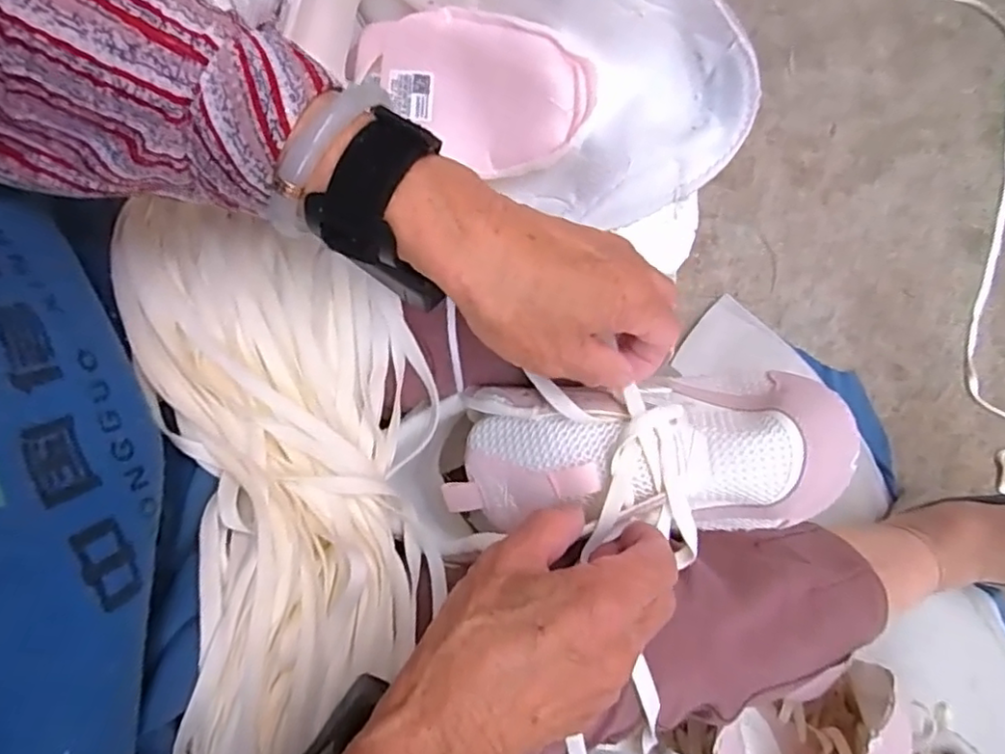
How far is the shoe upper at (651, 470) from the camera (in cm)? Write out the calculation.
Edges: (442, 486), (855, 460)
Actual size ≈ 21.0 cm
Size in pixels = √((855 − 442)² + (486 − 460)²) = 414 px
Focal length ≈ 630 px
Depth = focal length × actual size / size in pixels = 630 × 21.0 / 414 = 32.0 cm
